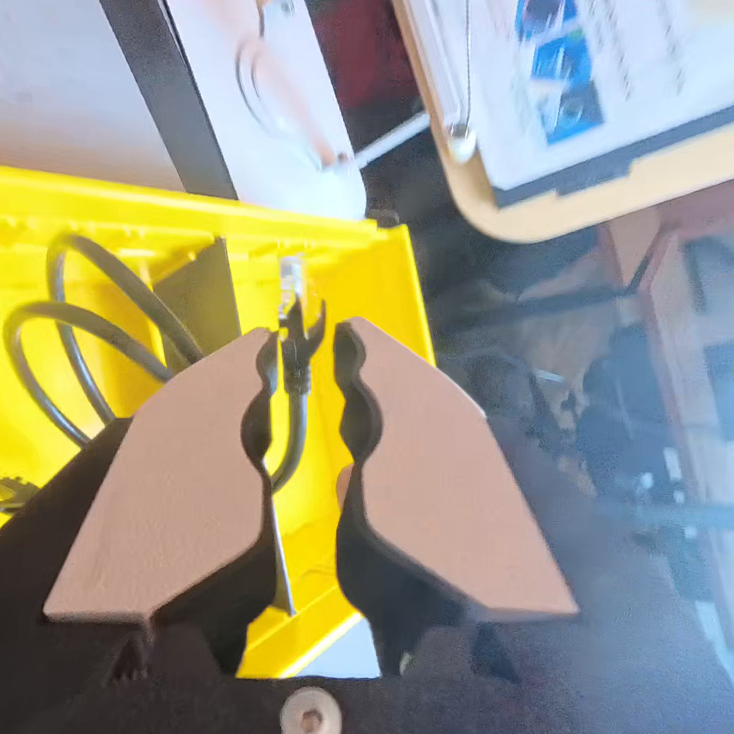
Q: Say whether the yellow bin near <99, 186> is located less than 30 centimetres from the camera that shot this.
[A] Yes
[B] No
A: [A] Yes
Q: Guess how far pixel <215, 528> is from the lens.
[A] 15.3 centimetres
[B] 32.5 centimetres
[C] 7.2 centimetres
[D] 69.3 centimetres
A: [C] 7.2 centimetres
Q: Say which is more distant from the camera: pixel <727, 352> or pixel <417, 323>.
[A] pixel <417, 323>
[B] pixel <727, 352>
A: [B] pixel <727, 352>
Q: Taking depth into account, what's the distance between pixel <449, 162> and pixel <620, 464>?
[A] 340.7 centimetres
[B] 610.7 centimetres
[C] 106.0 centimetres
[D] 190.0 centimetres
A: [D] 190.0 centimetres
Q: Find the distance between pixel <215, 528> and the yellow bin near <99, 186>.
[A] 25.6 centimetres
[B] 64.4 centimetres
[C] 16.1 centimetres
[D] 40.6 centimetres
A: [C] 16.1 centimetres
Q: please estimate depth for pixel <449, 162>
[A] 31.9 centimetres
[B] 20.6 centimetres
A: [A] 31.9 centimetres
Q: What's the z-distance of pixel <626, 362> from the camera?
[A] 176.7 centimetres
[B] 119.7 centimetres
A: [A] 176.7 centimetres
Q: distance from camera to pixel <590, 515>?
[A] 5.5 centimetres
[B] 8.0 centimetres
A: [B] 8.0 centimetres
